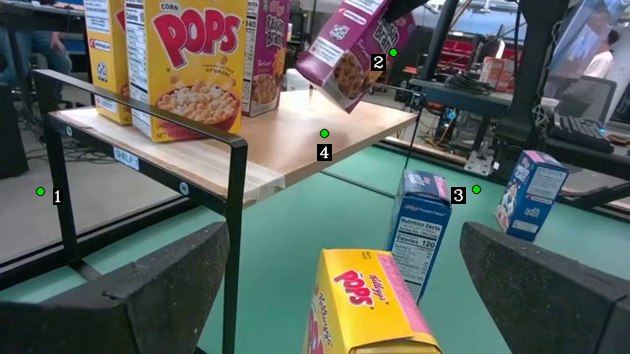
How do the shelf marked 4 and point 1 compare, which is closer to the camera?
the shelf marked 4

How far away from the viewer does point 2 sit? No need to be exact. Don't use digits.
thirteen inches

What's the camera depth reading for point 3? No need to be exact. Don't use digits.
twenty-six inches

